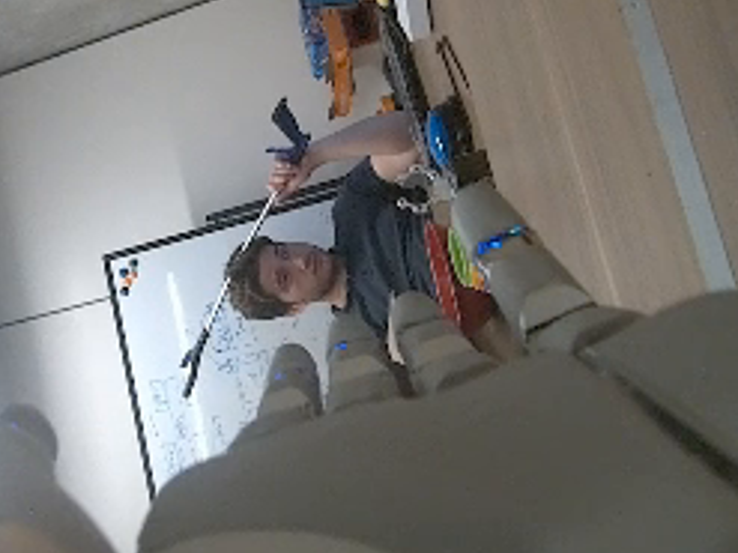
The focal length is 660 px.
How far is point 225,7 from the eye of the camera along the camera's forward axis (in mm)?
2297

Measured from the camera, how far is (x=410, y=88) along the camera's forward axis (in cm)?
106.5

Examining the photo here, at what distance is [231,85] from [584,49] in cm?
213.1

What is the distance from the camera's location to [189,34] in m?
2.294

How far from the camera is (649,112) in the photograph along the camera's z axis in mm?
281

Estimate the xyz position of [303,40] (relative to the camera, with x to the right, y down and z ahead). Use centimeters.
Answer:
(-23.9, -76.1, 230.5)

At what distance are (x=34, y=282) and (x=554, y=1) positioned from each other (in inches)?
92.72

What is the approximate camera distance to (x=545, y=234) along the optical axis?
0.450 metres

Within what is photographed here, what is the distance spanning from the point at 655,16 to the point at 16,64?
251.8cm

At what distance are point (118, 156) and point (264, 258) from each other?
0.961 m

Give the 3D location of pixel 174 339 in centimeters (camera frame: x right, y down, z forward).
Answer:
(-61.9, 18.6, 203.7)

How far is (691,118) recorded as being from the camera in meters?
0.255

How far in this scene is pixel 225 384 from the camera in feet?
6.698

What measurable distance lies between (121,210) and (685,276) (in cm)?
224.9

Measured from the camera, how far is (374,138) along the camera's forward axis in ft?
4.713

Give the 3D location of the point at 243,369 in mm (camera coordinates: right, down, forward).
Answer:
(-398, 264, 2045)

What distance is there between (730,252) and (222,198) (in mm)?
2146

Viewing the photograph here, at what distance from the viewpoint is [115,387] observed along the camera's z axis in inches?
89.96
